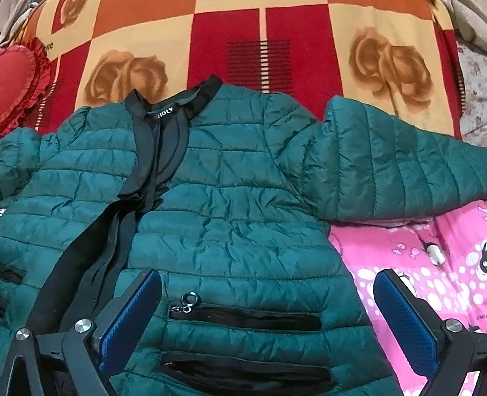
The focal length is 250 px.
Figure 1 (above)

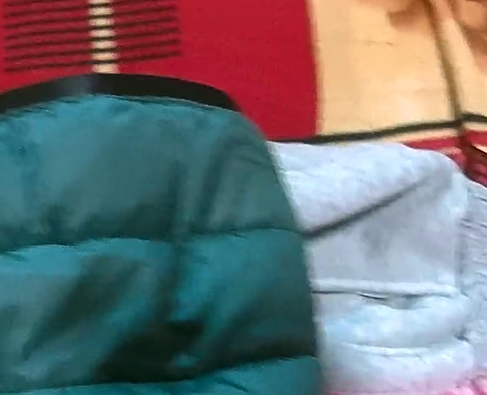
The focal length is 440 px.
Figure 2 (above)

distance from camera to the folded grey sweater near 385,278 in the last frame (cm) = 23
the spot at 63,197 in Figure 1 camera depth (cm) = 28
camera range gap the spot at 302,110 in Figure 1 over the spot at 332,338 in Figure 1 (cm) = 22
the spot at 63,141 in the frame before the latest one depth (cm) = 36
